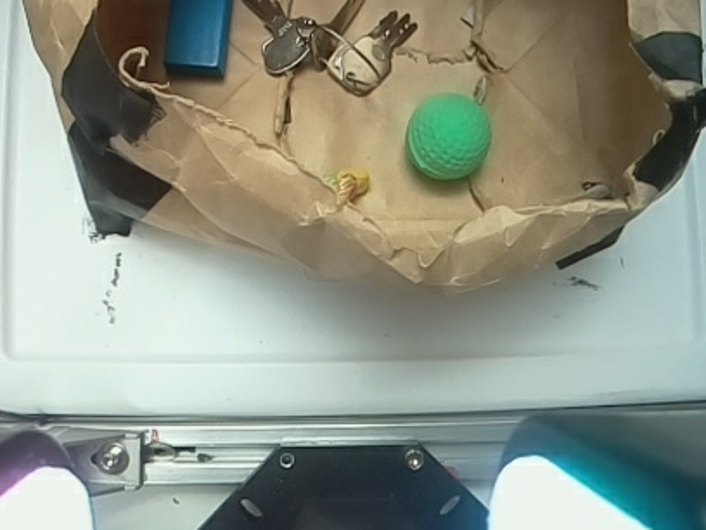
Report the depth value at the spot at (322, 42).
roughly 30.0 centimetres
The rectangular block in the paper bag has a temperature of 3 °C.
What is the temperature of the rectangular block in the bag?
It is 3 °C.
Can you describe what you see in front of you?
I see an open brown paper bag with torn, folded edges and black tape on its corners, resting on a white surface. Inside it are a textured round ball, a rectangular block, some shiny metal pieces and a small yellowish item. Along the bottom of the view there is a metal rail, a dark bracket and two brightly lit gripper fingers.
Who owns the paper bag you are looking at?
I can't tell from the photo who owns the bag.
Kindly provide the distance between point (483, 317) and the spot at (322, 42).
roughly 16.4 centimetres
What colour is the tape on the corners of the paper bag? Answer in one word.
Black
